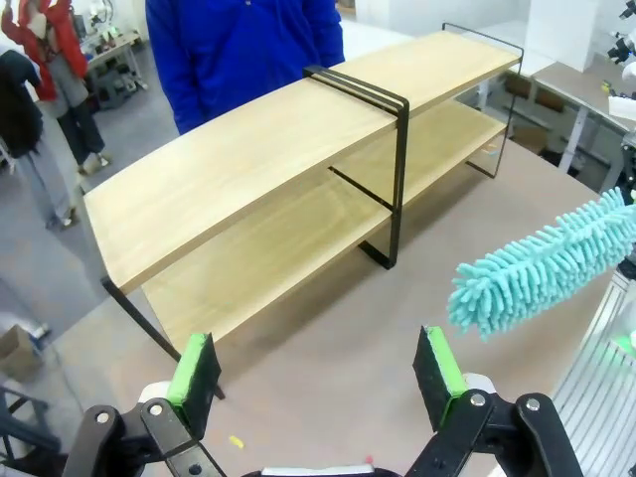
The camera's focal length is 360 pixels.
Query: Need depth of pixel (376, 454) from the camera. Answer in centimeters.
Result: 49.1 centimeters.
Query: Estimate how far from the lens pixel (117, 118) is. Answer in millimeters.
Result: 3083 millimeters.
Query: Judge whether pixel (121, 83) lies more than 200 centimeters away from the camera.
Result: Yes.
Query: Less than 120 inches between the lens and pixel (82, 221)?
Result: Yes.
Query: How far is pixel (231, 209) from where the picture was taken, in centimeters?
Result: 37.0 centimeters.
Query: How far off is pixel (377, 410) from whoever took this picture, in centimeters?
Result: 53.6 centimeters.
